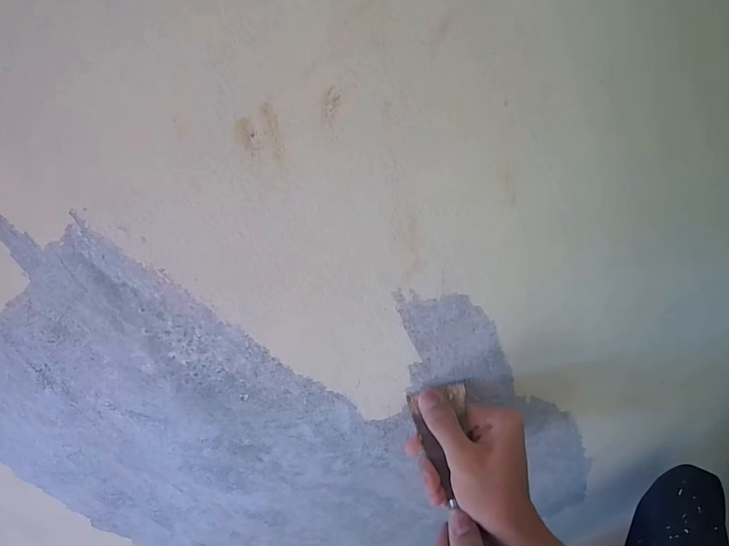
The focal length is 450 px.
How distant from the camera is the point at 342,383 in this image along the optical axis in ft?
1.107

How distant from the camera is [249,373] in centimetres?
32.0

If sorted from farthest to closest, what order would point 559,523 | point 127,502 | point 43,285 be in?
1. point 559,523
2. point 127,502
3. point 43,285

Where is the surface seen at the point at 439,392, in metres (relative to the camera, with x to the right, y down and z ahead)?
(0.061, 0.095, 0.344)

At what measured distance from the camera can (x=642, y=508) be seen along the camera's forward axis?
45.7 centimetres

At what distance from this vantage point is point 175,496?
378 mm

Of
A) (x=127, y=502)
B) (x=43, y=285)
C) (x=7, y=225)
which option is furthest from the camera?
(x=127, y=502)

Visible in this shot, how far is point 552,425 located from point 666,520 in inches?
9.29

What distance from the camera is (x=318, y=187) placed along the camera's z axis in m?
0.265

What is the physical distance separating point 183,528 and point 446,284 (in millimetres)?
387

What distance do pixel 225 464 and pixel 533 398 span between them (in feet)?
0.962

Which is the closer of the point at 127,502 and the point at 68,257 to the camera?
the point at 68,257

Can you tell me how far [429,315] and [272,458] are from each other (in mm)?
191

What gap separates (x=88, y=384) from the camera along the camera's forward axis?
0.989ft

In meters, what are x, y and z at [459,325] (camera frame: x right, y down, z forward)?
(0.072, 0.039, 0.329)

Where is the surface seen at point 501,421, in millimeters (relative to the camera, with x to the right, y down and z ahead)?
(110, 115, 325)

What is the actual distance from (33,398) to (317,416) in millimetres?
255

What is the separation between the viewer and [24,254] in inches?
9.57

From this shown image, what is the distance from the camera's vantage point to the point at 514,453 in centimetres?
31.4

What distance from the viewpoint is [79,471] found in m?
0.344

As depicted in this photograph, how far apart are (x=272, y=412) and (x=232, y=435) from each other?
46 millimetres

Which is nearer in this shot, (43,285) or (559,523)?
(43,285)
